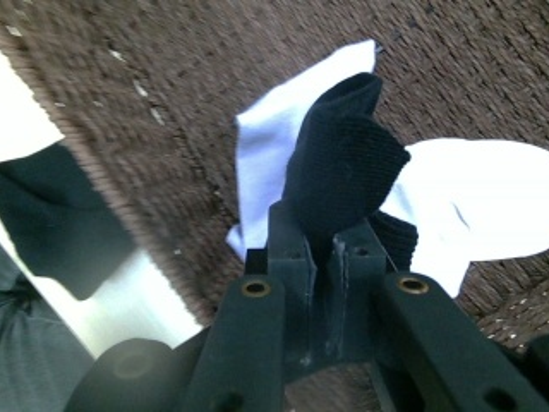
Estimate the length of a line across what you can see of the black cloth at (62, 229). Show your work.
Physical span ~ 11.9 cm
Opposite edges: (13, 160), (101, 283)
Span in pixels = sqrt((101 - 13)**2 + (283 - 160)**2) = 151 px
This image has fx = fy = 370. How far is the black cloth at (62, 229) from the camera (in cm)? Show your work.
Distance = focal length * physical span / span in pixels = 370 * 11.9 / 151 = 29.2 cm
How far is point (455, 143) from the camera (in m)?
0.242
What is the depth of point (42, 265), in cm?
28.9
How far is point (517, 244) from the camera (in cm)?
24.1
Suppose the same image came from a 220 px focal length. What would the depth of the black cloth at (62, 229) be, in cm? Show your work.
Distance = focal length * physical span / span in pixels = 220 * 11.9 / 151 = 17.3 cm
